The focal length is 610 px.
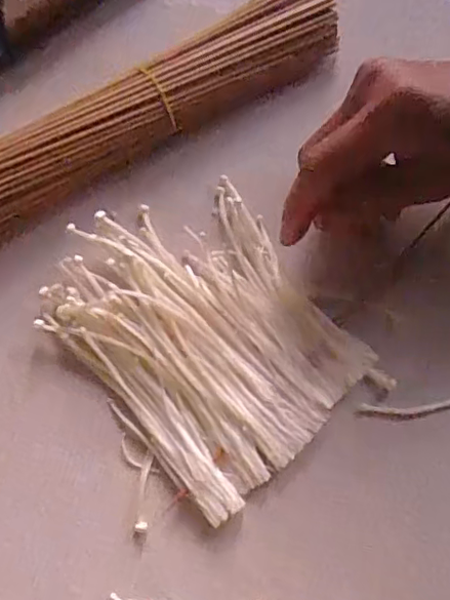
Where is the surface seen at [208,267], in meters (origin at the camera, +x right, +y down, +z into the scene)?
(-0.009, -0.017, 0.310)

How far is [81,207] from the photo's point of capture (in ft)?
0.994

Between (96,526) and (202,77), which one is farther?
(202,77)

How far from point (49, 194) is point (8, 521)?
156 mm

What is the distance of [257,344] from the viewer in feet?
0.969

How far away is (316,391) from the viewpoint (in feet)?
0.960

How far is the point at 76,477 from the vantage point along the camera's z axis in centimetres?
28.4

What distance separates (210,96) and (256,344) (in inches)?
5.37

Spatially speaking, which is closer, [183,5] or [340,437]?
[340,437]

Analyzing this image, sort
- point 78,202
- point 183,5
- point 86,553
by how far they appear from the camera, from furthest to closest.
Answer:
1. point 183,5
2. point 78,202
3. point 86,553

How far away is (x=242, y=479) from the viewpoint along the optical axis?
28.1 cm

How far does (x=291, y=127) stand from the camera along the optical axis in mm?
345

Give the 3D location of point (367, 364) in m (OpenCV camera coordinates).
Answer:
(0.069, 0.031, 0.299)

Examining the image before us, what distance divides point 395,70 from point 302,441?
0.556ft

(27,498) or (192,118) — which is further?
(192,118)

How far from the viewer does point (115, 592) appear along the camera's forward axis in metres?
0.268

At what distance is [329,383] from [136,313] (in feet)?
0.322

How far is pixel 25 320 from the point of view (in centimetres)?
30.0

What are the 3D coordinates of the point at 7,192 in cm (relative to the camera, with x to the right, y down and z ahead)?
(-10.8, -5.3, 29.3)

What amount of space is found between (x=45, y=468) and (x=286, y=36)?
0.260 m

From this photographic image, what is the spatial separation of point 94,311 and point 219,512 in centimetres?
10.8

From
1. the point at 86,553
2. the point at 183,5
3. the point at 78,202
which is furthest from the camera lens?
the point at 183,5

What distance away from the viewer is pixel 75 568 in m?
0.273
